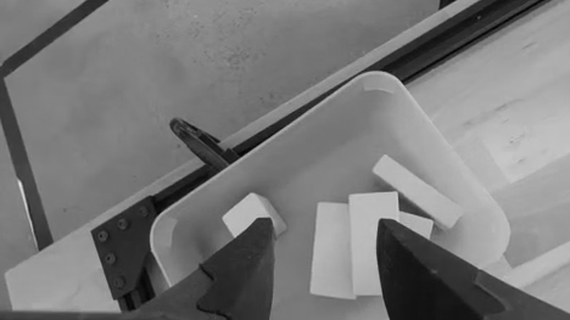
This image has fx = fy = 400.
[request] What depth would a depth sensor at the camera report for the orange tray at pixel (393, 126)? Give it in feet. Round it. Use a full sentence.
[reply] In camera coordinates, the orange tray at pixel (393, 126) has a depth of 1 ft.
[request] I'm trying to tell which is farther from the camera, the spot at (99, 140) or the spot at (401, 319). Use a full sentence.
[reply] Comparing the spot at (401, 319) and the spot at (99, 140), the more distant object is the spot at (99, 140).
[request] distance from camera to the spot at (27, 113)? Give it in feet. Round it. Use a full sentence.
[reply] The spot at (27, 113) has a depth from the camera of 5 ft.
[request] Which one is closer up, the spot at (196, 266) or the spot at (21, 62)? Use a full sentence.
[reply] Between the spot at (196, 266) and the spot at (21, 62), the one more in the foreground is the spot at (196, 266).
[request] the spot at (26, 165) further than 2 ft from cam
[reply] Yes.
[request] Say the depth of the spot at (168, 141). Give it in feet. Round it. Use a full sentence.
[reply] The distance between the lens and the spot at (168, 141) is 4 ft.
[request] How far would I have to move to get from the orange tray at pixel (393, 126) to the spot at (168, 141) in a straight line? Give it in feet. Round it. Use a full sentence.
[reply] As the crow flies, the orange tray at pixel (393, 126) to the spot at (168, 141) is 3 ft.
